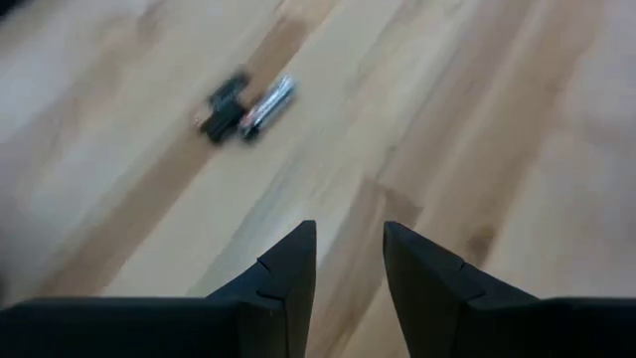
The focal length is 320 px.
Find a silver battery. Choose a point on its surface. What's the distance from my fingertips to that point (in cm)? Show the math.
Where the fingertips would meet: pixel (351, 238), depth ≈ 11.0 cm
Silver battery: pixel (263, 113), depth ≈ 20.6 cm
Forward = object depth − fingertip depth = 20.6 − 11.0 = 9.6 cm
Right of the fingertips ≈ -4.7 cm
Down from the fingertips ≈ -6.3 cm
Straight-line distance = √(forward² + right² + down²) = √(9.6² + (-4.7)² + (-6.3)²) = 12.4 cm
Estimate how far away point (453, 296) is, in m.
0.06
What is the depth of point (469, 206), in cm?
19.1
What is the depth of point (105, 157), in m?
0.21
